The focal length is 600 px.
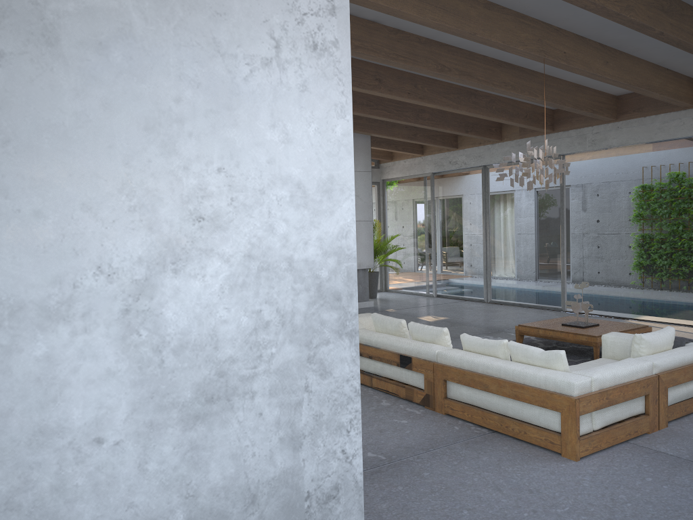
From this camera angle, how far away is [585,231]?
14805 mm

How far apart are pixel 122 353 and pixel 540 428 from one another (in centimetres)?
344

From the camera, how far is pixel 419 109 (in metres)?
10.2

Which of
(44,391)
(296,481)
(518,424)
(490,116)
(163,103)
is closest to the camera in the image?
(44,391)

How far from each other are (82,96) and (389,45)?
5.97 m

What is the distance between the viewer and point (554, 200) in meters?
10.6

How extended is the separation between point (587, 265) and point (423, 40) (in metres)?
9.54

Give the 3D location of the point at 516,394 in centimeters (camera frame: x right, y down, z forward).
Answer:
(123, 97, 433)

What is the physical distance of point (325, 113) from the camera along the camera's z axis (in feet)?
5.86

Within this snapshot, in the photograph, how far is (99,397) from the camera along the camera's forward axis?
1.46 m

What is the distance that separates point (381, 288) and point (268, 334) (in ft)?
42.9

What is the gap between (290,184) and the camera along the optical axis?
5.67 feet

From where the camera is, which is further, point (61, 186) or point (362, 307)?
point (362, 307)

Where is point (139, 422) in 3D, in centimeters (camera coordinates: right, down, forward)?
(-52, 41, 151)

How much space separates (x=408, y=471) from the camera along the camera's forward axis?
12.7ft

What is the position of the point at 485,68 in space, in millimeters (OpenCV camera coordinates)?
(1799, -2473, 7763)

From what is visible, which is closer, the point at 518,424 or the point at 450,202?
the point at 518,424

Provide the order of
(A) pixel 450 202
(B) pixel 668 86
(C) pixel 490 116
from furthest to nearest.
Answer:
(A) pixel 450 202
(C) pixel 490 116
(B) pixel 668 86

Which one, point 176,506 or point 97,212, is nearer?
point 97,212

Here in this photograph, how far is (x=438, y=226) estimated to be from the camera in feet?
43.2

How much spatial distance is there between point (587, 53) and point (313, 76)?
248 inches

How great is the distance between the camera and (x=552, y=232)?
35.1 ft

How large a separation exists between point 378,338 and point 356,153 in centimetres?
653
